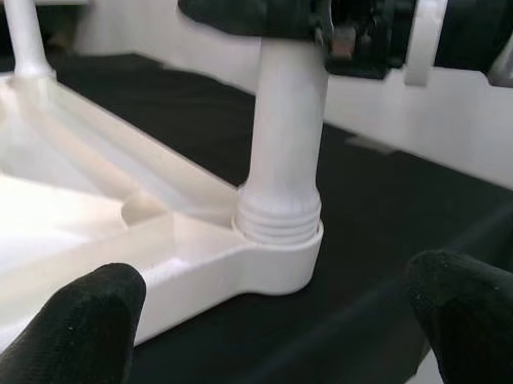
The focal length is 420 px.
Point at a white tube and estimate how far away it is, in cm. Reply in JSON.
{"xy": [279, 210], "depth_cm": 24.8}
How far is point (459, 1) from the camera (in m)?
0.167
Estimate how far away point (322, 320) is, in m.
0.245
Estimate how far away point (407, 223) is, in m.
0.369
